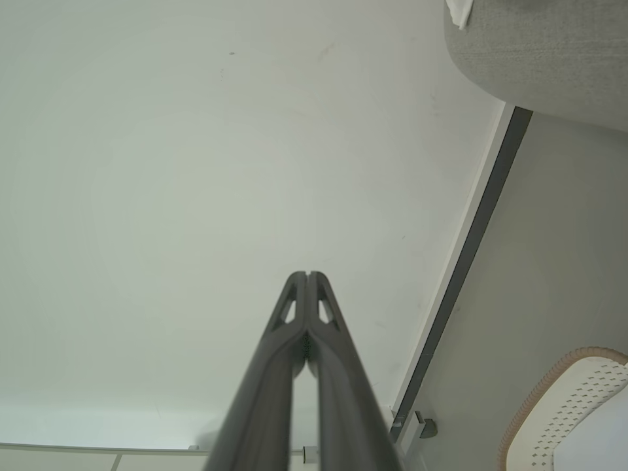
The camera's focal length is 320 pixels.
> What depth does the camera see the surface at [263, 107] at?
61.7 centimeters.
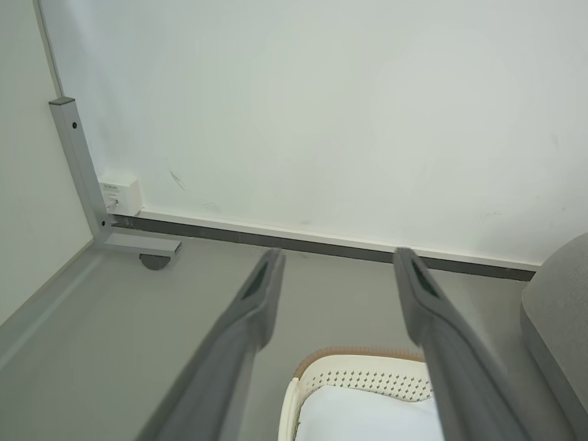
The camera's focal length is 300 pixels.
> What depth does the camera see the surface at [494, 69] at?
58.0 centimeters.
